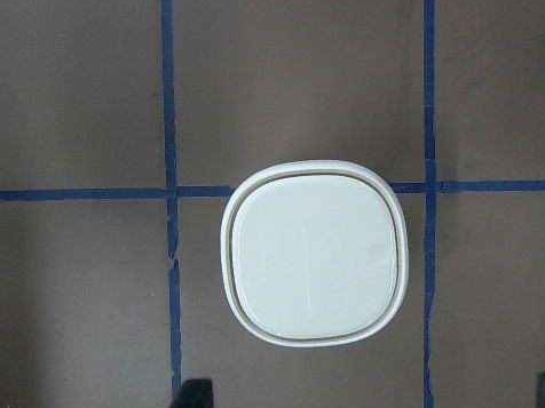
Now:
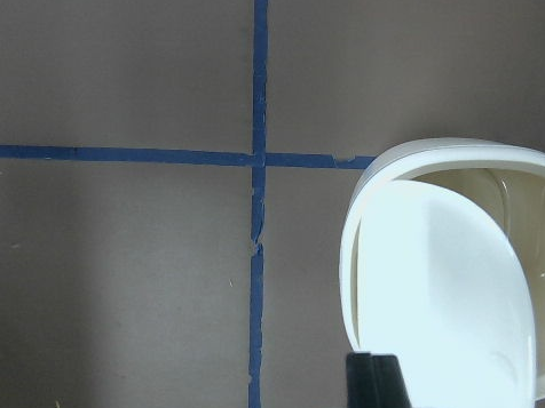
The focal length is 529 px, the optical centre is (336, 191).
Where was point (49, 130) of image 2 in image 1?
[2, 178]
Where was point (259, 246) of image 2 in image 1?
[175, 261]
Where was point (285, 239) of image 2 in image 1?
[196, 254]
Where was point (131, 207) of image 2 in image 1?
[69, 236]
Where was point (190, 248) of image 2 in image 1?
[119, 266]
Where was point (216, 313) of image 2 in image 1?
[143, 319]
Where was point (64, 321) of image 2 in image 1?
[14, 335]
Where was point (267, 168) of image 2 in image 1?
[178, 199]
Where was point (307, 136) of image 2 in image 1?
[208, 172]
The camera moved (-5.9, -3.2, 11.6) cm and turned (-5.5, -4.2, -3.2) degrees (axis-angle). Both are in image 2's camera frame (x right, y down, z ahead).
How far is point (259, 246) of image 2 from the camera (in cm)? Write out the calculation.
Same point in image 1: (175, 261)
Lens distortion: small
Corrected for the turn = (175, 261) rotated by (5.5, 4.2, 3.2) degrees = (215, 201)
Parallax in y = 201 - 246 = -45 px
Pixels from centre = 201 - 191 = 10 px
Depth = (focal length * move down - pixels from centre * move ahead) / parallax = (529 * (-3.2) - 10 * 11.6) / (-45) = (-1692.8 - 116) / (-45) = -1808.8 / (-45) = 40.2 cm
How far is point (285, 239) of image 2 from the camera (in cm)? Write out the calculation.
Same point in image 1: (196, 254)
Lens distortion: small
Corrected for the turn = (196, 254) rotated by (5.5, 4.2, 3.2) degrees = (236, 196)
Parallax in x = 236 - 285 = -49 px
Pixels from centre = 236 - 336 = -100 px
Depth = (focal length * move right - pixels from centre * move ahead) / parallax = (529 * (-5.9) - (-100) * 11.6) / (-49) = (-3121.1 - (-1160)) / (-49) = -1961.1 / (-49) = 40.0 cm
